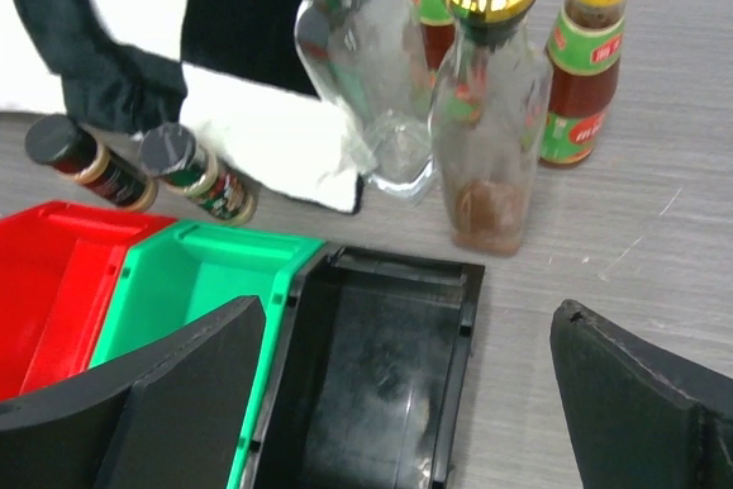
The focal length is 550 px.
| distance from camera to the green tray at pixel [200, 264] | 44.7 cm |
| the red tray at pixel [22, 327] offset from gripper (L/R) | left 30.5 cm |
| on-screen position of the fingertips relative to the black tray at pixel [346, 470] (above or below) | above |
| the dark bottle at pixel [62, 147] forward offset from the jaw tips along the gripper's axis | 21.0 cm |
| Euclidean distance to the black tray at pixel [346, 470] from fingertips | 28.1 cm |
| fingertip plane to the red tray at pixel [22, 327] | 14.3 cm |
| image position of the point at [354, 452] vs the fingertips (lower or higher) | lower |
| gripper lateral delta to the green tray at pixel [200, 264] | left 16.9 cm |
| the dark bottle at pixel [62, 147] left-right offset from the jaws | left 23.8 cm |
